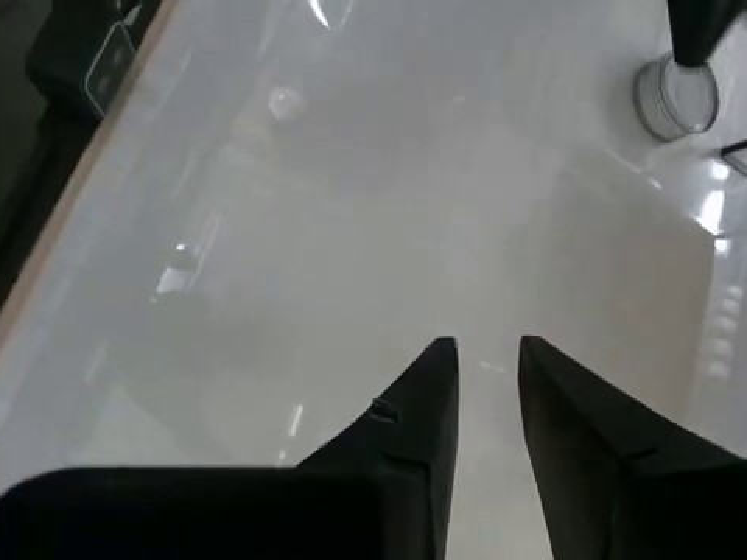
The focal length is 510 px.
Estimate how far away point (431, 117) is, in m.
0.399
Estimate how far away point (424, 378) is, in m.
0.083
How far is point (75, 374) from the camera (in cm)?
28.2
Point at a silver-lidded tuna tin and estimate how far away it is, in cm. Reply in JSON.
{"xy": [676, 91], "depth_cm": 49.2}
